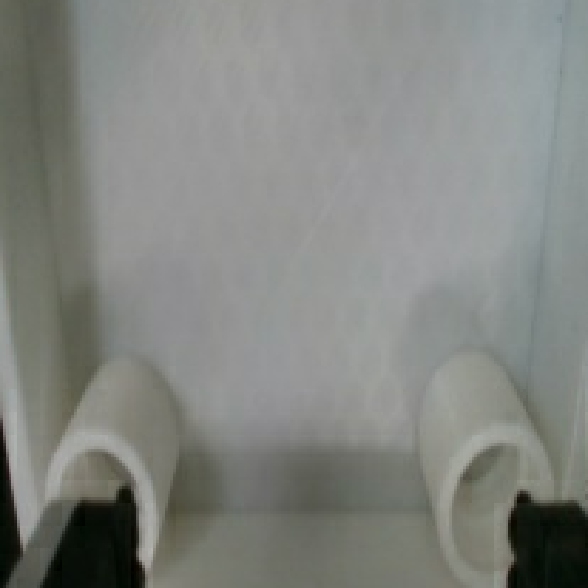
- distance from the surface at column 200, row 384 to the surface at column 336, row 583: 5.6cm
- deeper of the surface at column 200, row 384 and the surface at column 146, row 32: The surface at column 200, row 384
- farther of the surface at column 205, row 546 and the surface at column 29, row 257: The surface at column 205, row 546
- sensor-to-surface at column 336, row 583 distance: 13.8cm
- sensor-to-surface at column 475, row 180 distance: 13.5cm
